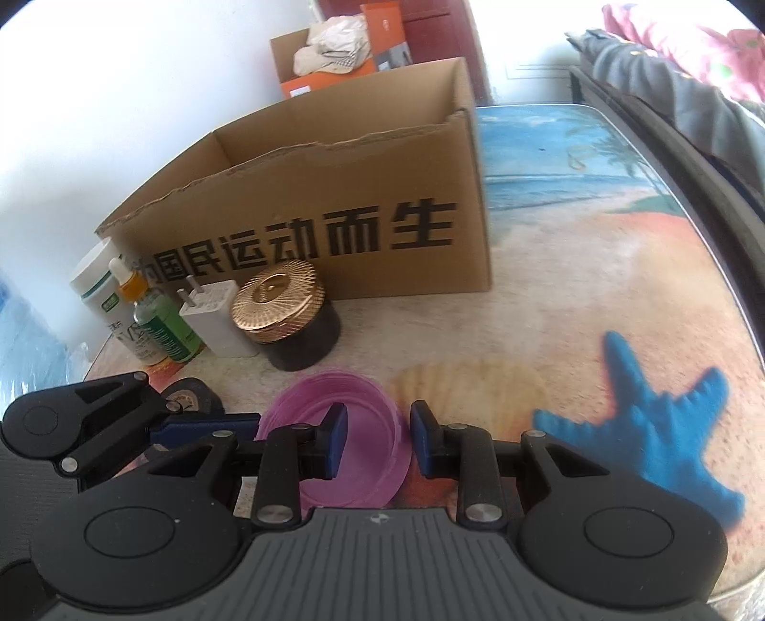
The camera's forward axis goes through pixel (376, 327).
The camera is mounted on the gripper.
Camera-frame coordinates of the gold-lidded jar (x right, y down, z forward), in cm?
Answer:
(-4.8, -0.7, 18.0)
